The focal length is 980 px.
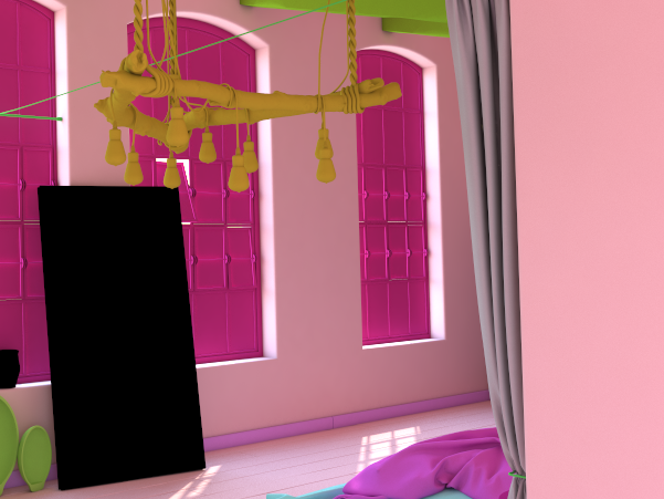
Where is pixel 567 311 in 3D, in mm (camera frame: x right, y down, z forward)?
(831, 218, 3566)

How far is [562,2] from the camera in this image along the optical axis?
3552mm

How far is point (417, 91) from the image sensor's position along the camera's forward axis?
34.5ft

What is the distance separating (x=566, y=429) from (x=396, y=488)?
2.65 metres

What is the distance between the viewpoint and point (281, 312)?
8829 millimetres

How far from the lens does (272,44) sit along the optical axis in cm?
883

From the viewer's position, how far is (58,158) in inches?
295

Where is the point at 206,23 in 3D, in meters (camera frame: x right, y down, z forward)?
(-1.11, -1.99, 8.56)

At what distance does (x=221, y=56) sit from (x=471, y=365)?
4.34 metres

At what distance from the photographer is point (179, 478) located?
284 inches

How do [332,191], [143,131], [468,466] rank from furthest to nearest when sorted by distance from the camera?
1. [332,191]
2. [468,466]
3. [143,131]

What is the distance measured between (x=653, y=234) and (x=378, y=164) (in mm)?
6815

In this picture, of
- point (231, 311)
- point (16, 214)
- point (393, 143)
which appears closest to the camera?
point (16, 214)

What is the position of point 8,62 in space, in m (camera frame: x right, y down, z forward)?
(-2.46, -1.42, 7.27)

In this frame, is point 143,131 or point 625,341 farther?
point 143,131

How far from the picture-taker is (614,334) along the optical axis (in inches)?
135

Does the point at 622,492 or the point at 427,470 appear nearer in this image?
the point at 622,492

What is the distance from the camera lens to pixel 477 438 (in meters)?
6.05

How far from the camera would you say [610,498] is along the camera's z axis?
346 centimetres

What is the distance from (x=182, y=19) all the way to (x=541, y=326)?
565 centimetres

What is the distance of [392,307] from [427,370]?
73 cm

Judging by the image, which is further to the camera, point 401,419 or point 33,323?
point 401,419

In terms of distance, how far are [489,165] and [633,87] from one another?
2.18ft
